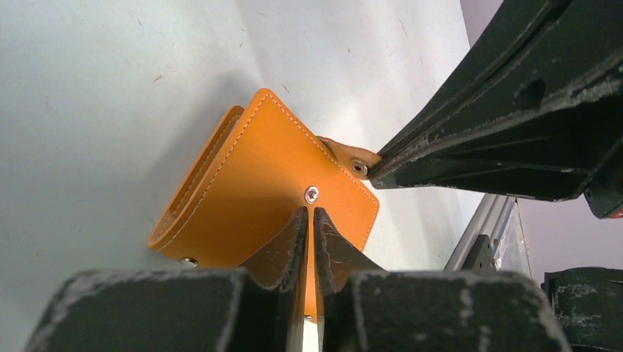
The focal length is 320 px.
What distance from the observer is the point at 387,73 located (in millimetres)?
266

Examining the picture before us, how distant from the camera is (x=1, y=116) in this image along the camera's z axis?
94 mm

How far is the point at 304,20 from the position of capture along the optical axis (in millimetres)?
196

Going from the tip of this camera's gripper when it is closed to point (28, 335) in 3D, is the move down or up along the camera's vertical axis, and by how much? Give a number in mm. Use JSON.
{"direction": "down", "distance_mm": 30}

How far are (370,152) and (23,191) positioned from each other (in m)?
0.124

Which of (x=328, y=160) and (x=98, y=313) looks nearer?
(x=98, y=313)

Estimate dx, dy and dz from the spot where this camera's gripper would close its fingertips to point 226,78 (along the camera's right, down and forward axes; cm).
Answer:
(-4.0, -6.6, 0.2)

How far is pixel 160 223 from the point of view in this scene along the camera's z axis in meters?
0.122

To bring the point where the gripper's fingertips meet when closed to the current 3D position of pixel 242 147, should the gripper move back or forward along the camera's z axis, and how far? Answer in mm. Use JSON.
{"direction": "back", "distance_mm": 22}

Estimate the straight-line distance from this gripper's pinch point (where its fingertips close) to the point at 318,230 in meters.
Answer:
0.038

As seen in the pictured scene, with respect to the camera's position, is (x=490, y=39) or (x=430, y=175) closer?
(x=490, y=39)

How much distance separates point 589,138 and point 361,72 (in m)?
0.160

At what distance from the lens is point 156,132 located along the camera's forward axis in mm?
125

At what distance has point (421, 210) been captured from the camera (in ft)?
0.950

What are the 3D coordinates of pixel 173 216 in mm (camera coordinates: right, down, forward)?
(-54, 15, 122)

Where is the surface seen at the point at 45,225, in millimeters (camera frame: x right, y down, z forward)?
(-85, 15, 99)

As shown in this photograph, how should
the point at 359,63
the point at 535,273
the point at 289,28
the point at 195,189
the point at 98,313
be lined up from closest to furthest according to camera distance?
the point at 98,313
the point at 195,189
the point at 289,28
the point at 359,63
the point at 535,273

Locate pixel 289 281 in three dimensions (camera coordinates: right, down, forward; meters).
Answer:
(-0.005, 0.022, 0.067)

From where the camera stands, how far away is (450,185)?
0.454 ft

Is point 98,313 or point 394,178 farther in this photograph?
point 394,178

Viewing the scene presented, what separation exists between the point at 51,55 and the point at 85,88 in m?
0.013

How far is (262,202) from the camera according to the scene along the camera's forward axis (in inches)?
5.34

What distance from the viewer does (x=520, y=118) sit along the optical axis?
8.7 cm

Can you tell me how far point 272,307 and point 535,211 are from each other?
25.32 inches

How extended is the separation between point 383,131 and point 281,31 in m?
0.114

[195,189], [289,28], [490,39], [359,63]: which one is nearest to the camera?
[490,39]

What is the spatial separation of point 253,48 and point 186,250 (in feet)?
0.351
